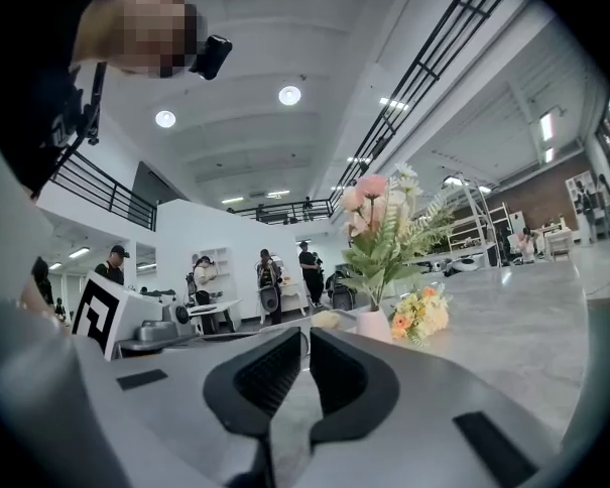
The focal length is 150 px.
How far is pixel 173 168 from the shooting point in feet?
14.399

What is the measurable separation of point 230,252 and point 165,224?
2178 mm

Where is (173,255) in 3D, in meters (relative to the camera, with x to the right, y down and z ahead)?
(-3.284, 0.255, 3.132)

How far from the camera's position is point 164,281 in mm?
2979

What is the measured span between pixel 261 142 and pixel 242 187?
8.725ft

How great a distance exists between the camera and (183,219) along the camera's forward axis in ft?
11.010

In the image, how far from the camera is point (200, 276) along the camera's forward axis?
2353mm

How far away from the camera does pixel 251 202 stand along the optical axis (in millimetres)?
8147

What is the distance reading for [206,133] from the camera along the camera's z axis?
4.020 metres

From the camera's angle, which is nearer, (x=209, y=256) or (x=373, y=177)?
(x=373, y=177)

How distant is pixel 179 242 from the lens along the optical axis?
10.557 feet

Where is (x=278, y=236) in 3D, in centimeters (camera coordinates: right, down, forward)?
(-63.3, -18.3, 365.1)

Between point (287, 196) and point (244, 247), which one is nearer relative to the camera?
point (244, 247)

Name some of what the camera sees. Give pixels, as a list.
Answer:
- flowers (383,205)

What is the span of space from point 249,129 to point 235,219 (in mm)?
3426

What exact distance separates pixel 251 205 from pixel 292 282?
6.477m

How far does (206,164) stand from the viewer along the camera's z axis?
17.186 feet
